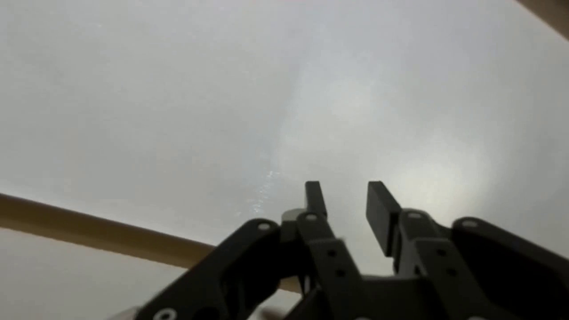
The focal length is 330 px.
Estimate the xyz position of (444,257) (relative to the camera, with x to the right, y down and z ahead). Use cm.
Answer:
(4.6, 2.8, 9.4)

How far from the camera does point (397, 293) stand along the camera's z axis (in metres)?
0.089

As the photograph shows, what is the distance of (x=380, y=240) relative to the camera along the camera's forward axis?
0.146 metres

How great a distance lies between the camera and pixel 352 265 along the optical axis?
0.300 feet

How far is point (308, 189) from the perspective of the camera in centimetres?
15.5

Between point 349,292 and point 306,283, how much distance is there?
0.032 metres

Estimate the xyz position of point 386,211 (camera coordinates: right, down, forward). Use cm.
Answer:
(4.2, 2.1, 13.7)

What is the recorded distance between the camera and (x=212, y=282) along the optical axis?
0.091 m

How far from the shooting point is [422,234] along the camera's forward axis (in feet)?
0.378

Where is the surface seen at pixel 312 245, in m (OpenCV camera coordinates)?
(0.008, 0.026, 0.101)

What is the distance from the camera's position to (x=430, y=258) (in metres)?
0.094

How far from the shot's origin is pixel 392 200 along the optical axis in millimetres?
143

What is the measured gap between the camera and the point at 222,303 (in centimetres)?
8.6

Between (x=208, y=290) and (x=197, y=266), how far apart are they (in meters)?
0.012

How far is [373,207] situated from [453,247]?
0.195ft
